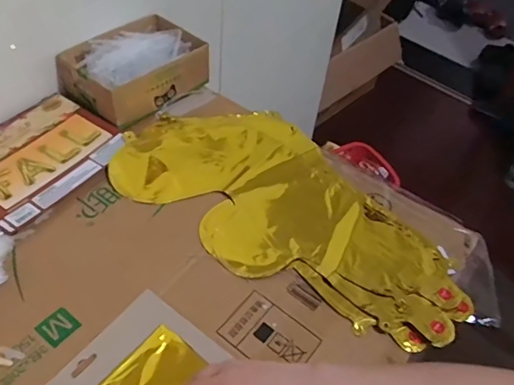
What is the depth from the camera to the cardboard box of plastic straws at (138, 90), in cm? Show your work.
Edge pixels: (71, 99), (206, 41)
True size parallel to the image plane: about 21.7 cm
Size in the image = sqrt((206 - 71)^2 + (99 - 41)^2) = 147 px
Focal length: about 480 px
Depth = focal length * true size / size in the image = 480 * 21.7 / 147 = 70.9 cm
